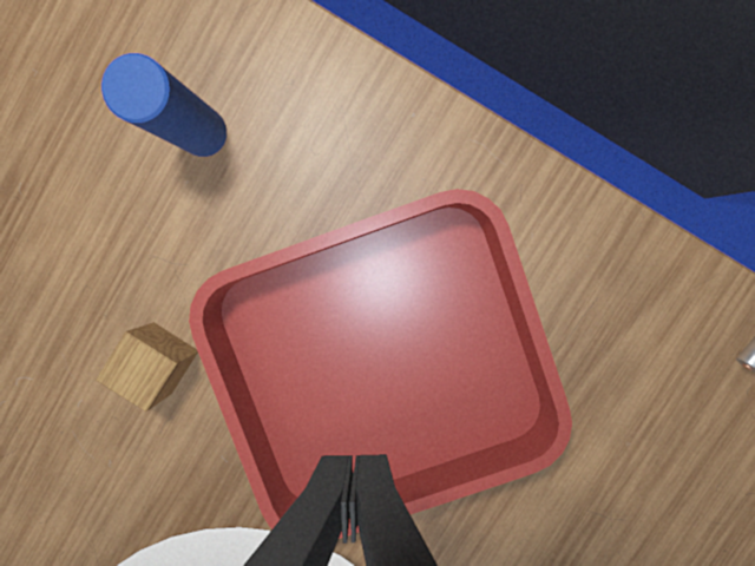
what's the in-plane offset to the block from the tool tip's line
To face the block head-on, the hand should translate 12.4 centimeters to the left and 0.0 centimeters up.
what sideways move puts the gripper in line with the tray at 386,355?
The lateral move that lines the hand up with the tray is 1.1 centimeters to the right.
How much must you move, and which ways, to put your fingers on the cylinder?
Seen from the gripper's frame, the fingertips reach the cylinder by moving 8.9 centimeters to the left, 12.9 centimeters up and 7.3 centimeters forward.
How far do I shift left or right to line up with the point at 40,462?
The off-center distance of the point at 40,462 from the gripper centerline is 21.3 centimeters to the left.
